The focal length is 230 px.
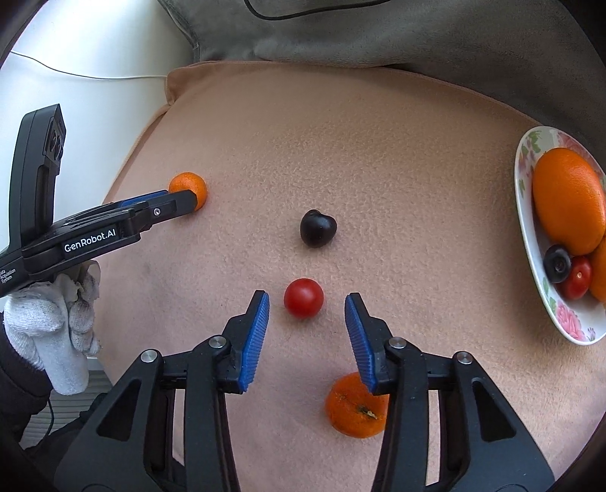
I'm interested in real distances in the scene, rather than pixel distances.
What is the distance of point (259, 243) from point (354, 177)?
85mm

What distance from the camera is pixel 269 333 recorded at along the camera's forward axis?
145 mm

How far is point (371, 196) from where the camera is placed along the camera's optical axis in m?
0.16

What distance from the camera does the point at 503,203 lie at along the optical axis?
0.12 metres

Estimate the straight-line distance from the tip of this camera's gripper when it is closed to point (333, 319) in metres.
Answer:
0.02

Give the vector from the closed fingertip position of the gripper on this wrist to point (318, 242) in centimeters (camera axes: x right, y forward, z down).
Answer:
(0.8, 1.8, -3.4)

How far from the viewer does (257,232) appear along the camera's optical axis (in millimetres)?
173

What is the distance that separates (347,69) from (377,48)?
54mm

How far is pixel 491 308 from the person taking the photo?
11.0 cm

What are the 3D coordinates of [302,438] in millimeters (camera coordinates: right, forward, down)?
(-1, 113, 133)

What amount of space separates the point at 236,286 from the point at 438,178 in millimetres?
167

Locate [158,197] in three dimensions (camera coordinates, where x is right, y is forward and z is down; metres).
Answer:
(-0.103, 0.139, -0.029)

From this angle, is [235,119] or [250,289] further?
[235,119]

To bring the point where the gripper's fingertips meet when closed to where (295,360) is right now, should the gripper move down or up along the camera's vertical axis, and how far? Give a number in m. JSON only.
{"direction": "down", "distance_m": 0.042}

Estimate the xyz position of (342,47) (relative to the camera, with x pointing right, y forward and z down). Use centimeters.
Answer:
(3.9, 17.7, -19.5)

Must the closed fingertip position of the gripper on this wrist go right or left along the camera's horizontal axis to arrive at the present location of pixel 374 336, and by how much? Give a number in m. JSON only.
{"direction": "right", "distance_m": 0.026}

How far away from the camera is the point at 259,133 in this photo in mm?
206

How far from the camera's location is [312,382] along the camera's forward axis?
0.13 metres

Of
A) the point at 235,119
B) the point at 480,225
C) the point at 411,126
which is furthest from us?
the point at 235,119

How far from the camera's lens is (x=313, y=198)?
0.17m

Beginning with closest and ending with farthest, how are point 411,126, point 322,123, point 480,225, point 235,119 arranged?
1. point 480,225
2. point 411,126
3. point 322,123
4. point 235,119

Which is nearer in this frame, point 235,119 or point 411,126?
point 411,126

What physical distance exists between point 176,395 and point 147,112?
382mm

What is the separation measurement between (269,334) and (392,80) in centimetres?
25.0

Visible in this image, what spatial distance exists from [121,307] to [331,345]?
0.23 m

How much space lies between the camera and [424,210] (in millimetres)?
143
